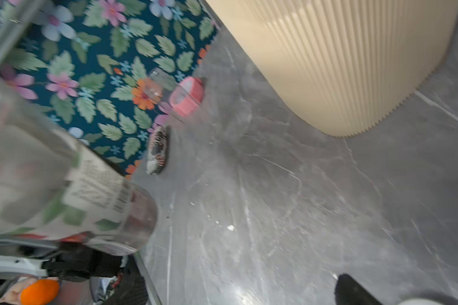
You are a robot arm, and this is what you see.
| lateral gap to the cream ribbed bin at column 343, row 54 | Right by 0.095m |
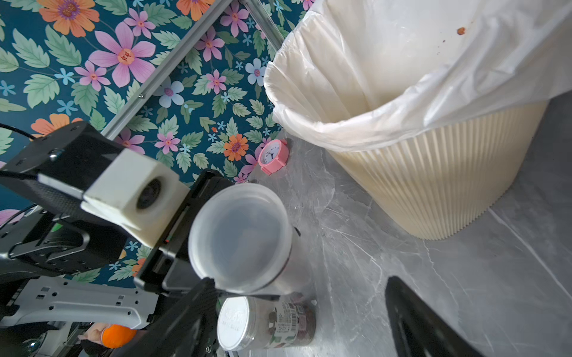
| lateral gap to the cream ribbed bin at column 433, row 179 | Right by 0.124m |
